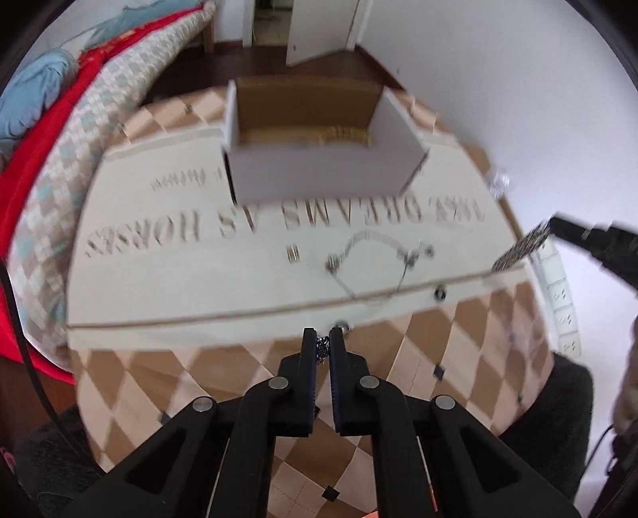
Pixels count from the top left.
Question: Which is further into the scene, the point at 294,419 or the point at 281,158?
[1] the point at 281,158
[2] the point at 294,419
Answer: [1] the point at 281,158

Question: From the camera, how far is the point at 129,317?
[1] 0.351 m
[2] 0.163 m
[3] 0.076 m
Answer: [2] 0.163 m

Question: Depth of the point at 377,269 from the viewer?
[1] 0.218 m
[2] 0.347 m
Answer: [1] 0.218 m

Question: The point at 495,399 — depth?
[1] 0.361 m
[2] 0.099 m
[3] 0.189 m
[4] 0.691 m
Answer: [3] 0.189 m

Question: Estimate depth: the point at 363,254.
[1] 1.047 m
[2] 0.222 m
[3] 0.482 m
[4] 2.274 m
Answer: [2] 0.222 m

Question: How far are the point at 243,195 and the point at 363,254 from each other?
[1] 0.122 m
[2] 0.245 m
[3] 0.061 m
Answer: [1] 0.122 m

